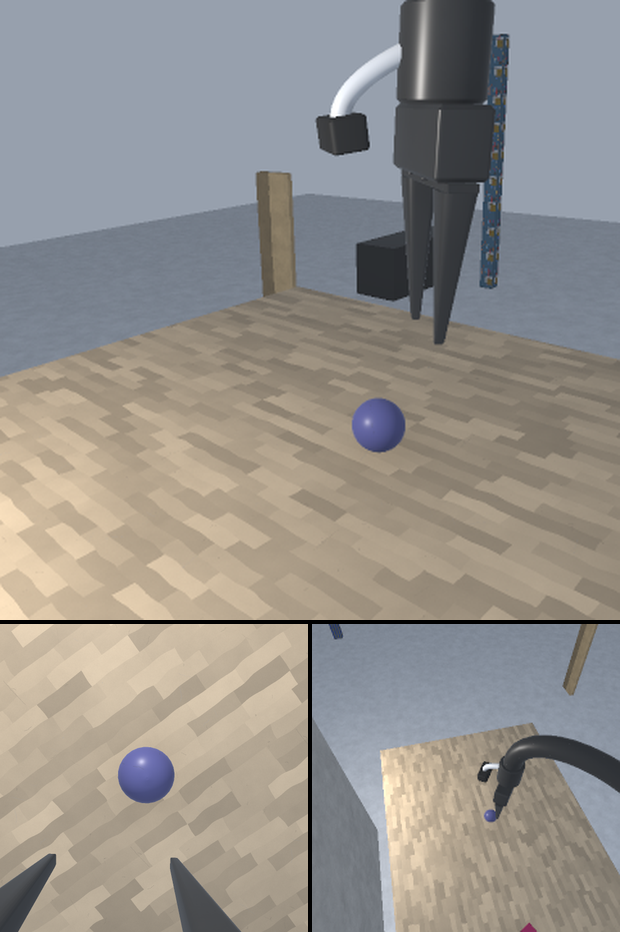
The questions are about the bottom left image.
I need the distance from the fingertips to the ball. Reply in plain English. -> The ball lies roughly 7.3 centimetres from the fingertips.
